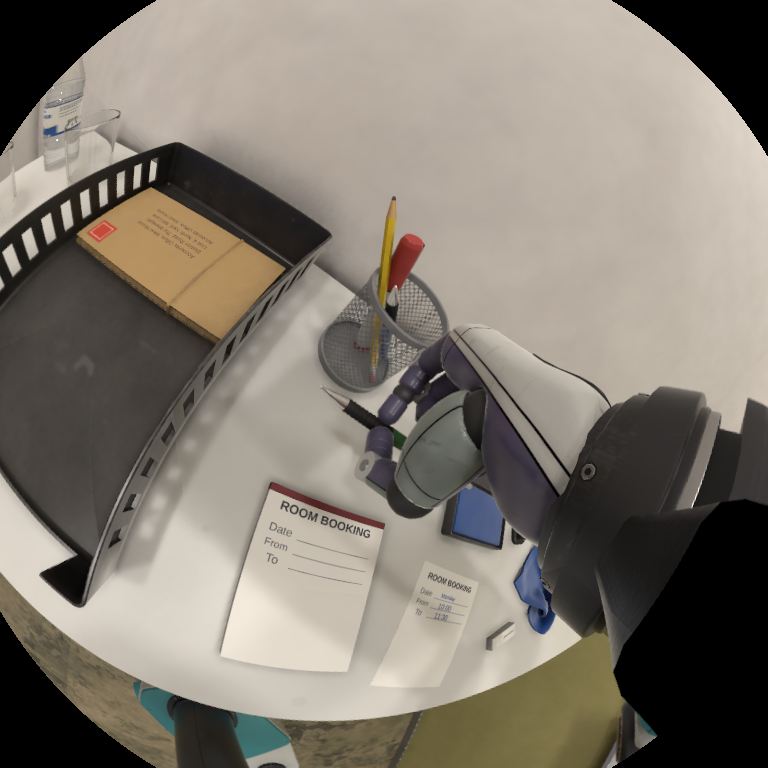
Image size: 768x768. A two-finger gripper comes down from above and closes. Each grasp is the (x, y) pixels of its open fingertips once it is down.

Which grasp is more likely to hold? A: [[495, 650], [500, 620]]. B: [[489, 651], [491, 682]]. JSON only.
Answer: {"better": "A", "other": "misses"}

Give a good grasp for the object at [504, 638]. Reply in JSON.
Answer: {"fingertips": [[498, 616], [499, 653]]}

